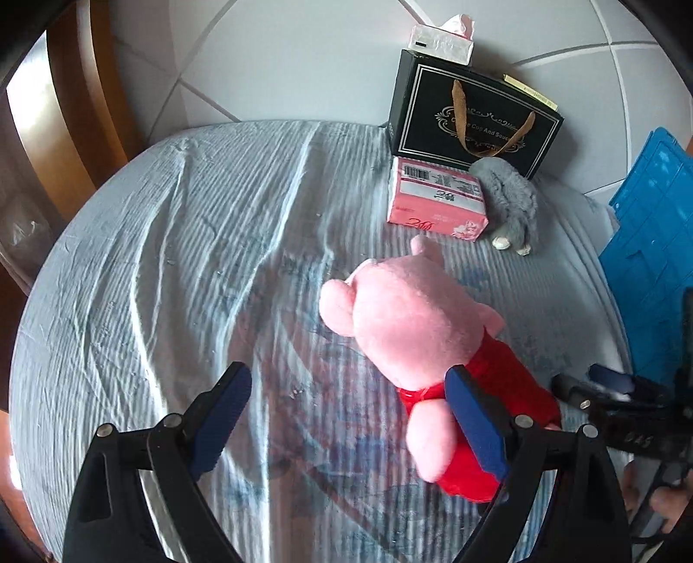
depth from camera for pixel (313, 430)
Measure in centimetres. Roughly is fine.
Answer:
19
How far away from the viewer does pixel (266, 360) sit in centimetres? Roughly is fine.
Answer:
22
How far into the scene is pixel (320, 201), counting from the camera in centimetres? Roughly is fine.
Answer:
32
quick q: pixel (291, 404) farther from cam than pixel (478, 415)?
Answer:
Yes
